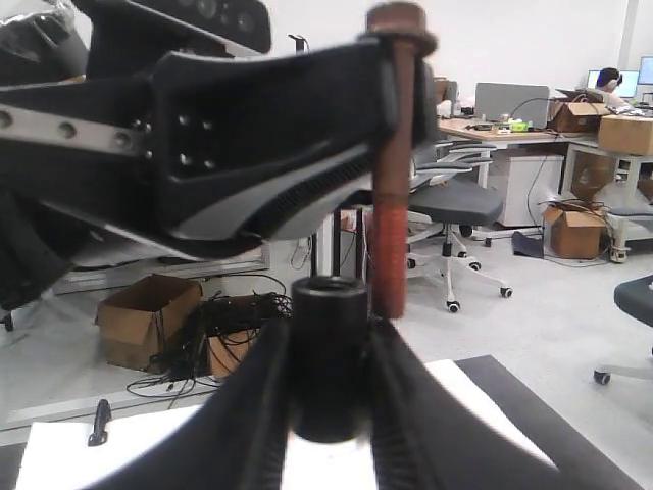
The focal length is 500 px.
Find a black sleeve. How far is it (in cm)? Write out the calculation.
Pixel: (330, 306)
Edges: (324, 443), (330, 276)
Size in the image = sqrt((330 - 324)^2 + (443 - 276)^2) = 167 px
Physical size: about 3.4 cm
Distance from the camera = focal length * physical size / size in the image = 500 * 3.4 / 167 = 10.2 cm
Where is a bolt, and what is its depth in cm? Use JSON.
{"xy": [391, 234], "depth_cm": 11.4}
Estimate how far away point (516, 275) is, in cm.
296.4
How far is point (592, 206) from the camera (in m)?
3.301
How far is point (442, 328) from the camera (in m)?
2.364
